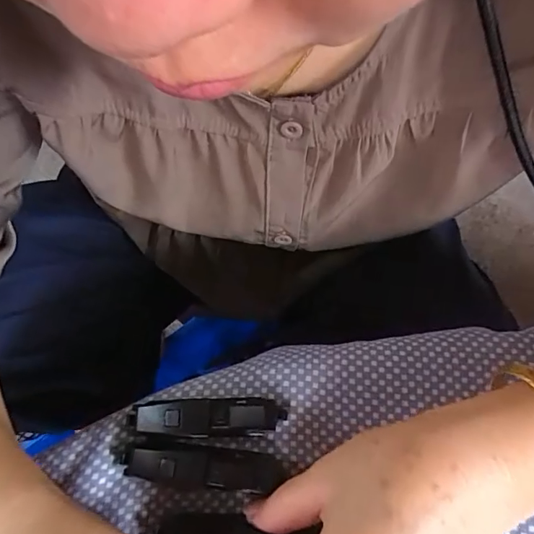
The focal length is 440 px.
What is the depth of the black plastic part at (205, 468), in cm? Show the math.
Endpoints: (126, 463), (287, 477)
Actual size ≈ 8.2 cm
Size in the image = √((287 − 126)² + (477 − 463)²) = 162 px
Depth = focal length × actual size ÷ size in the image = 440 × 8.2 ÷ 162 = 22.3 cm
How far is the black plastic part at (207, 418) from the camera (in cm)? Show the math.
Endpoints: (128, 419), (287, 416)
Actual size ≈ 8.3 cm
Size in the image = √((287 − 128)² + (419 − 416)²) = 159 px
Depth = focal length × actual size ÷ size in the image = 440 × 8.3 ÷ 159 = 23.0 cm
